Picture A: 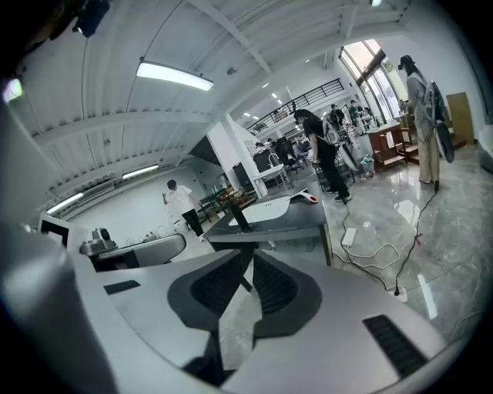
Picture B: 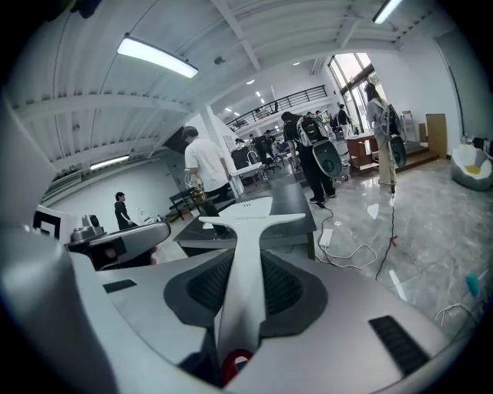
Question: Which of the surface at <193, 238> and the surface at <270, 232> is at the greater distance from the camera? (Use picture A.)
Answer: The surface at <193, 238>.

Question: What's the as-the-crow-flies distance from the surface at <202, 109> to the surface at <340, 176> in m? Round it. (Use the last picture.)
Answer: 3.4 metres.

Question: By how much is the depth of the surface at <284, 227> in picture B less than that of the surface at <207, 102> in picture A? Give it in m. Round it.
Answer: 1.8 metres.

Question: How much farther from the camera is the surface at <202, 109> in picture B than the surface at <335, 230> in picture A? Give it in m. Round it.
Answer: 1.2 metres.

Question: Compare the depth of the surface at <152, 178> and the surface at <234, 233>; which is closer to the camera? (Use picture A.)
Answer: The surface at <234, 233>.

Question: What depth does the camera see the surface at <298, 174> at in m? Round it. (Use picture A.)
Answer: 3.0 metres.

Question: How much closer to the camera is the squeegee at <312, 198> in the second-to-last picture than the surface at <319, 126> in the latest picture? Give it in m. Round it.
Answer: 0.7 metres.

